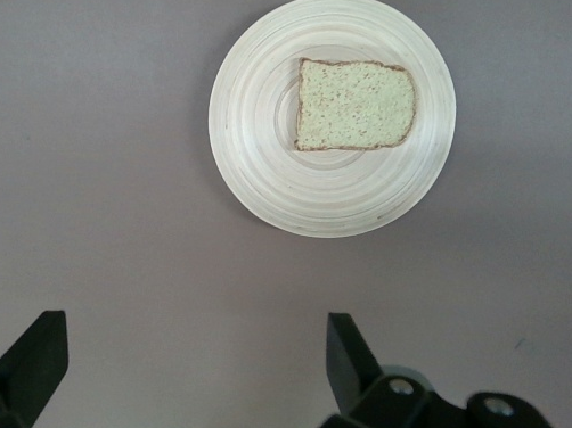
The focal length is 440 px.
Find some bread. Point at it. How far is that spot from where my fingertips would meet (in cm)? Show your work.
Where the fingertips would meet: pixel (196, 339), depth ≈ 16.4 cm
Bread: pixel (356, 104), depth ≈ 54.8 cm
Forward = object depth - fingertip depth = 54.8 - 16.4 = 38.4 cm
Right of the fingertips ≈ 17.4 cm
Down from the fingertips ≈ -14.7 cm
Straight-line distance = √(forward² + right² + down²) = √(38.4² + 17.4² + (-14.7)²) = 44.6 cm
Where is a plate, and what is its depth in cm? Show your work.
Location: (326, 192)
Edges: (209, 116), (455, 116)
Apparent size = 455 - 209 = 246 px
Real size ≈ 30.1 cm
Distance = focal length × real size / apparent size = 440 × 30.1 / 246 = 53.8 cm
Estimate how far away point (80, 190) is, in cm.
62.0
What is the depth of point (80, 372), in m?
0.670
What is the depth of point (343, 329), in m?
0.135
